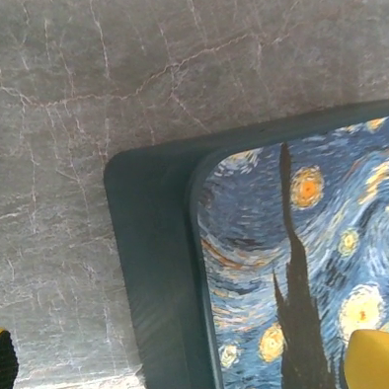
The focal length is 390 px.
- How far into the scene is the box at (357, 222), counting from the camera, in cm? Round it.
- around 13 cm
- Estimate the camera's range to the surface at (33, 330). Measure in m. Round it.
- around 0.15 m
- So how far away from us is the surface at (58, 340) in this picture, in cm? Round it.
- around 16 cm
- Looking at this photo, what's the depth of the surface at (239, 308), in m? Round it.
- around 0.11 m
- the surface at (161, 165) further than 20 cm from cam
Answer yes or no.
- no
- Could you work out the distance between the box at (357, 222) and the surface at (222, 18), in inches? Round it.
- around 4 in
